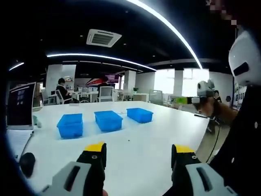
Measured point to point, point (145, 167) and the white desk located at (135, 143) are one hundred twenty-three millimetres apart.
From the lens, the white desk located at (135, 143) is about three hundred five millimetres away.
Point (92, 156) lies at a distance from point (75, 87) of about five thousand five hundred fifty-two millimetres.
When point (92, 156) and point (193, 147) are compared by camera distance, the farther is point (193, 147).
The distance between the lens and point (123, 78) is five thousand two hundred six millimetres.
Of point (132, 144) and point (75, 87), the camera is farther from point (75, 87).
